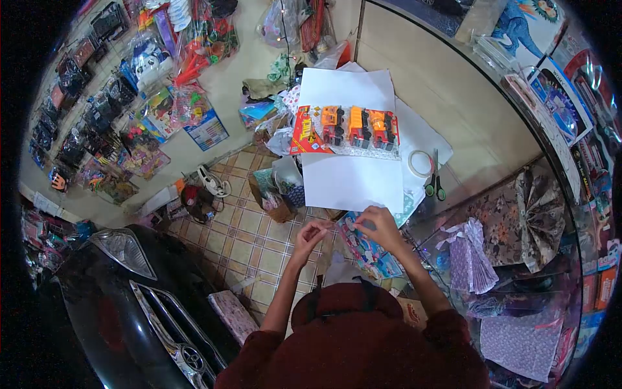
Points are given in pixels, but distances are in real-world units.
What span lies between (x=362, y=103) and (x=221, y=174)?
56.99 inches

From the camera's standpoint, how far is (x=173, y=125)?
36.91 inches

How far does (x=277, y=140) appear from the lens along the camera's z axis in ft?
3.588

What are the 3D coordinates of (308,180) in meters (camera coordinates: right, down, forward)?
(-0.050, -0.038, 0.639)

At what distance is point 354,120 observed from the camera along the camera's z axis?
53.0 cm

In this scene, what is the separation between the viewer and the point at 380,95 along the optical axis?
0.617 metres

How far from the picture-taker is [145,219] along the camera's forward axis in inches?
50.50

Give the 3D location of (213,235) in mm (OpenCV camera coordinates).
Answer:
(-925, 353, 1451)

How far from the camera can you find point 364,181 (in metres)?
0.534

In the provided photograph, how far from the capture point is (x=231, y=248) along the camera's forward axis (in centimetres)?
141.0

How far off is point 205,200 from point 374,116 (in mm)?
1441

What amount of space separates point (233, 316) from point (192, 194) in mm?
953

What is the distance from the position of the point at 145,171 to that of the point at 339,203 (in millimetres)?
1566

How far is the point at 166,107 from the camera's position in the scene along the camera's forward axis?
851mm

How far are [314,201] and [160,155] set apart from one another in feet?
4.593

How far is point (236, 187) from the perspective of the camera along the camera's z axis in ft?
5.148

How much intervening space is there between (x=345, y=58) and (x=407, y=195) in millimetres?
555

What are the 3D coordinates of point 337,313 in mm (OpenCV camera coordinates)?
(30, 260, 374)

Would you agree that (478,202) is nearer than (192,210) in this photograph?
Yes
